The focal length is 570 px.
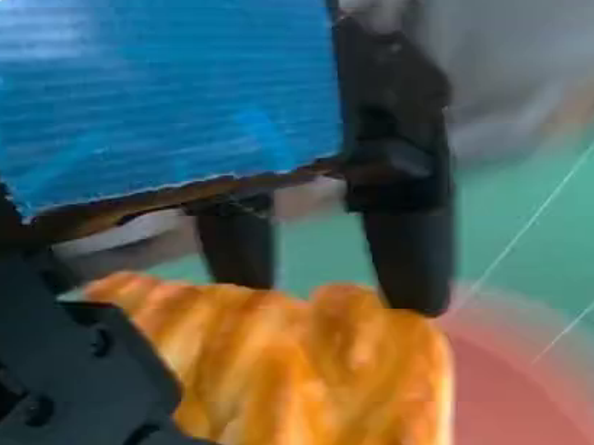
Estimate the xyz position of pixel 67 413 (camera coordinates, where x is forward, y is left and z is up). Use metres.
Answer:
(0.077, 0.031, -0.026)

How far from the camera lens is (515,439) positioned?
0.23m

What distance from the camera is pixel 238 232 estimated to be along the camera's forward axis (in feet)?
0.53

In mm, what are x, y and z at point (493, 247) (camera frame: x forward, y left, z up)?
(392, -138, -17)

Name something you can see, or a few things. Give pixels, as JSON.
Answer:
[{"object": "golden-brown twisted pastry", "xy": [303, 402]}]

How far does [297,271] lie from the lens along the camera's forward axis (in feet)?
1.42

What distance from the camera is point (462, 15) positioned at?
0.90 m

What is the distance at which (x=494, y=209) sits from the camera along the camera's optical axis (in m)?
0.42

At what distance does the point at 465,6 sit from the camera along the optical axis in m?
0.89

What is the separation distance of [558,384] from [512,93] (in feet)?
2.92

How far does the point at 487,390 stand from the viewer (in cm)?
23.3

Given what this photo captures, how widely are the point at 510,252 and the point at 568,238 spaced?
0.04 metres

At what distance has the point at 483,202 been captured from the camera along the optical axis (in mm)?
432

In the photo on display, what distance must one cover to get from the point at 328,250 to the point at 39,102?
388mm

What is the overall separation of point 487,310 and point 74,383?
313 millimetres
